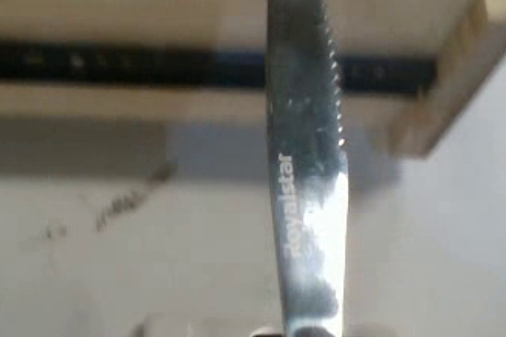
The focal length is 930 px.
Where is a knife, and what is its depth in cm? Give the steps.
Position in the image: (305, 161)
Opposite edges: (269, 152), (344, 148)
Size in pixels = √((344 - 269)² + (152 - 148)²) = 75 px
Real size ≈ 1.4 cm
Distance = focal length · real size / size in pixels = 930 · 1.4 / 75 = 17.4 cm
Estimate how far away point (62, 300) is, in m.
0.372
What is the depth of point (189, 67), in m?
0.335
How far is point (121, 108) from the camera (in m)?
0.359
